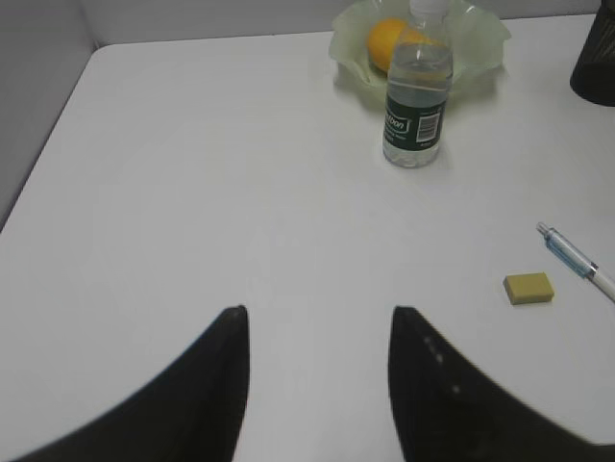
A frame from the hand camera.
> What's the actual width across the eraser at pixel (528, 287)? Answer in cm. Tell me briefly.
The eraser at pixel (528, 287): about 2.5 centimeters.
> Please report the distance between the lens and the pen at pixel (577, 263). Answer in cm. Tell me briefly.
Looks like 40.0 centimeters.
